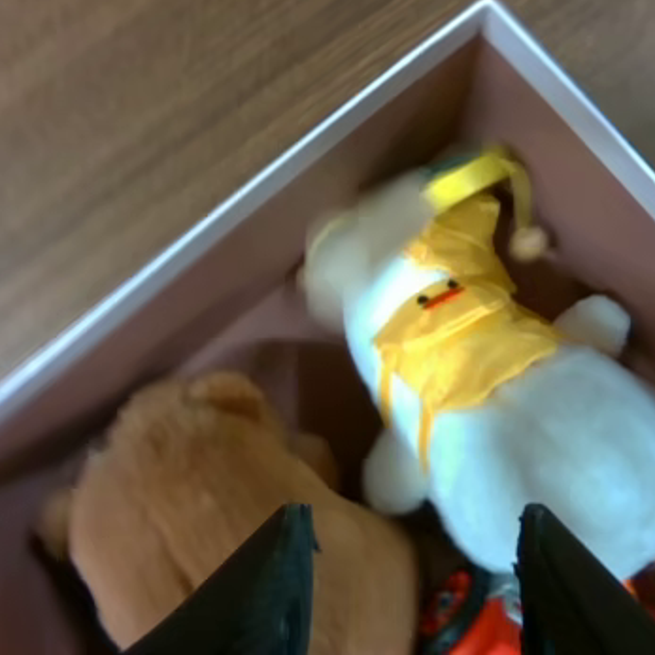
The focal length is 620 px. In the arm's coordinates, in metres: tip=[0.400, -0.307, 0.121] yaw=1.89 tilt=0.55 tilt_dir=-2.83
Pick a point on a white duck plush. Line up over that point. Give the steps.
White duck plush: pixel (525, 421)
Going straight down, the gripper lands at: (413, 461)
Gap right in the image ≈ 0.029 m
Gap up in the image ≈ 0.012 m
Image right, in the arm's axes = (cos(yaw), sin(yaw)) = (cos(1.89), sin(1.89)) = (-0.314, 0.949)
Image up, in the arm's axes = (-sin(yaw), cos(yaw)) = (-0.949, -0.314)
Move = gap right × image right + gap up × image up = 0.029 × (-0.314, 0.949) + 0.012 × (-0.949, -0.314) = (-0.020, 0.024) m
New position = tip + move = (0.400, -0.307) + (-0.020, 0.024) = (0.380, -0.283) m
Length of the move = √((-0.020)² + 0.024²) = 0.031 m
Lined up already (within 0.02 m)? 0.031 ≥ 0.02, so no
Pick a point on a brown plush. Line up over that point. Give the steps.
Brown plush: pixel (199, 467)
Going straight down, the gripper lands at: (413, 461)
Gap right in the image ≈ -0.053 m
Gap up in the image ≈ 0.001 m
Image right, in the arm's axes = (cos(yaw), sin(yaw)) = (cos(1.89), sin(1.89)) = (-0.314, 0.949)
Image up, in the arm's axes = (-sin(yaw), cos(yaw)) = (-0.949, -0.314)
Move = gap right × image right + gap up × image up = -0.053 × (-0.314, 0.949) + 0.001 × (-0.949, -0.314) = (0.016, -0.051) m
New position = tip + move = (0.400, -0.307) + (0.016, -0.051) = (0.416, -0.358) m
Length of the move = √(0.016² + (-0.051)²) = 0.053 m
Lined up already (within 0.02 m)? 0.053 ≥ 0.02, so no
